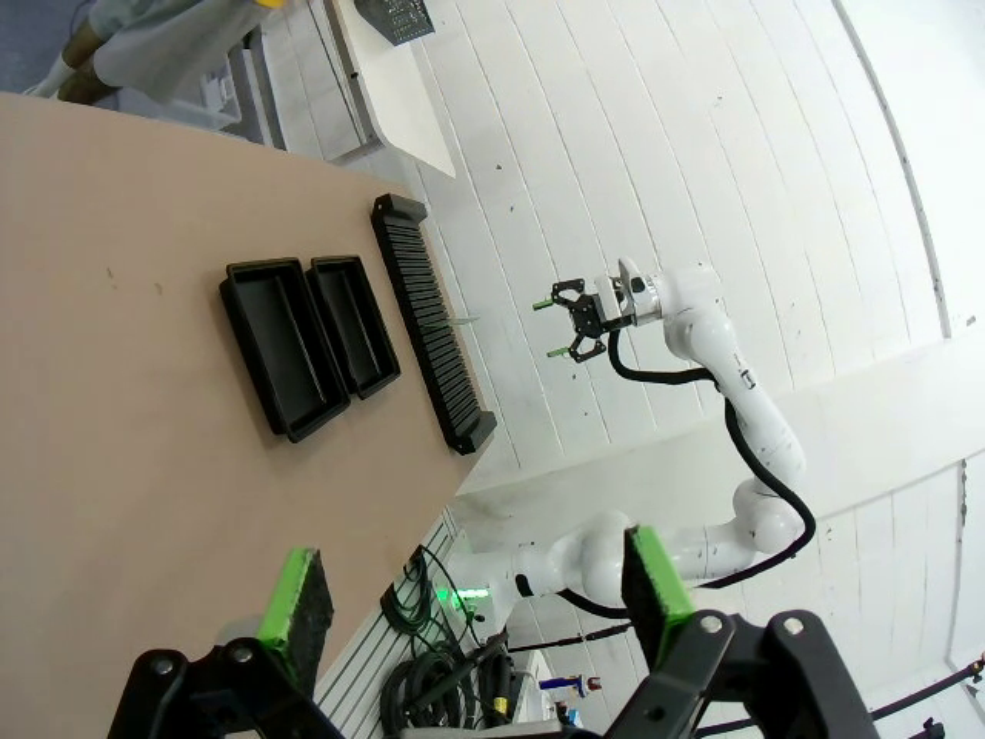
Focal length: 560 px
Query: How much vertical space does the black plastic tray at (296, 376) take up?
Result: Its top is 0.025 m up.
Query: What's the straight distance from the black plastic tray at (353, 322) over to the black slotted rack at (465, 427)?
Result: It's about 0.334 m.
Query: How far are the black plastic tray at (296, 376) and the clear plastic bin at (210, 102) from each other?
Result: Best guess: 1.791 m.
